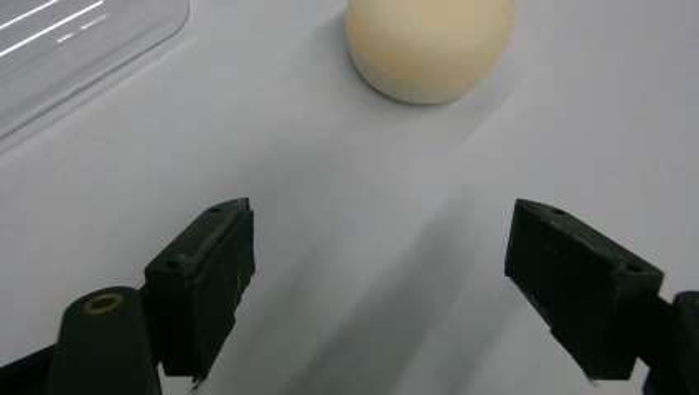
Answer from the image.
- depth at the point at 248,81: 6.3 inches.
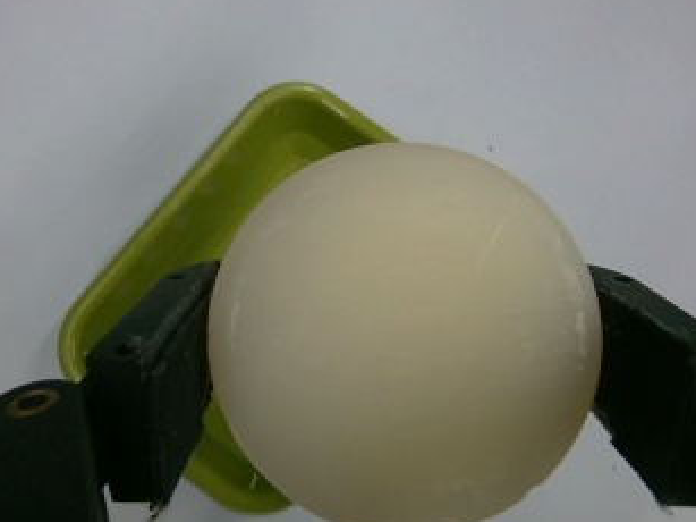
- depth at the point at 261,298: 3.1 inches.
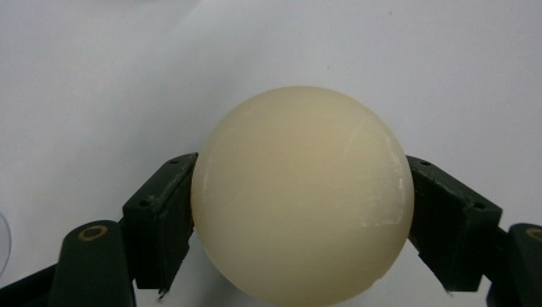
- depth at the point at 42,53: 5.6 inches.
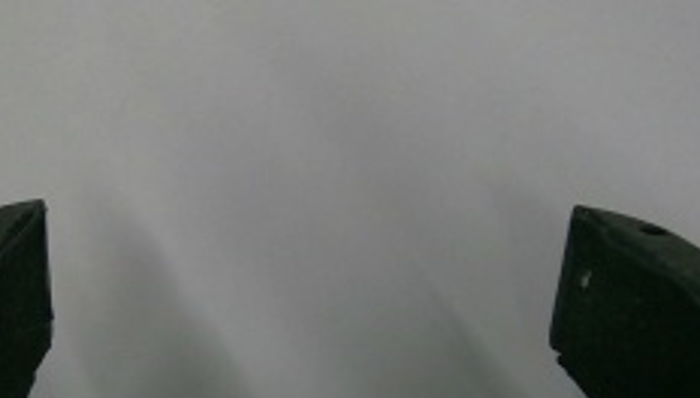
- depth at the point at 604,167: 5.9 inches.
